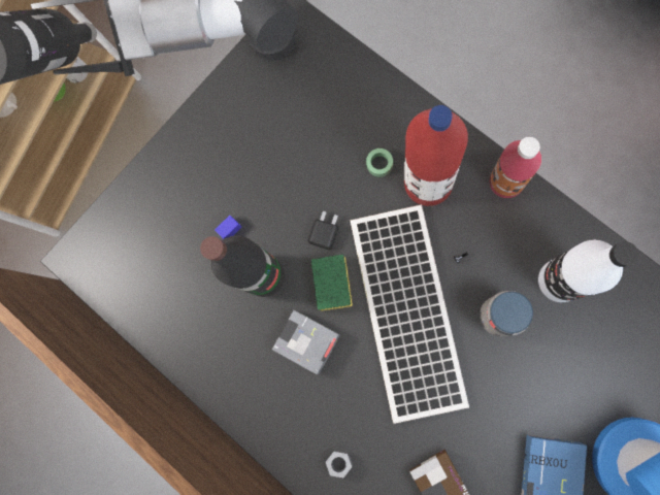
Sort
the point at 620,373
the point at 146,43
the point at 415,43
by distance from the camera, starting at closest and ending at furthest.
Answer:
1. the point at 146,43
2. the point at 620,373
3. the point at 415,43

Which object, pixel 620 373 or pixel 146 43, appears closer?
pixel 146 43

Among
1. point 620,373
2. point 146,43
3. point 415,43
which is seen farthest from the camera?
point 415,43

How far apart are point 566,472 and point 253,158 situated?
762 millimetres

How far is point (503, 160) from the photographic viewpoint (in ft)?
3.001

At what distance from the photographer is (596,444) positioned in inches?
37.01

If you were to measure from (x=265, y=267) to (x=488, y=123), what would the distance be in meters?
1.137

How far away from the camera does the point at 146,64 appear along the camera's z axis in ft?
6.416

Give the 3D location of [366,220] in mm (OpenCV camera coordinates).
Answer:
(66, -49, 1047)

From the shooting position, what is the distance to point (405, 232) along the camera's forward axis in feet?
3.386

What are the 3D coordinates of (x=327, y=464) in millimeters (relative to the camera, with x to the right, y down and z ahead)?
(-4, 360, 979)

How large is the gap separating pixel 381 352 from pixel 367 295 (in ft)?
0.328

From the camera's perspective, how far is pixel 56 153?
1.767 meters

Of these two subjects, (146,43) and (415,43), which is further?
(415,43)

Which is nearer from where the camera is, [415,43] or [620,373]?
[620,373]

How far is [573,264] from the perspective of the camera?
2.675 feet

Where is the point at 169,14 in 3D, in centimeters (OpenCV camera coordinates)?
(-19.7, -28.7, 74.0)

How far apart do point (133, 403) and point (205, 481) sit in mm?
173

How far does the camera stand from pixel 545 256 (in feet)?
3.326

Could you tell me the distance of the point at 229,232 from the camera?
1.060 metres

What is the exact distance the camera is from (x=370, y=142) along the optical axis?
3.559ft

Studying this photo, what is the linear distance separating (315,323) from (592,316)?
47.7 centimetres

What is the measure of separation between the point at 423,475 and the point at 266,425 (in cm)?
27.8
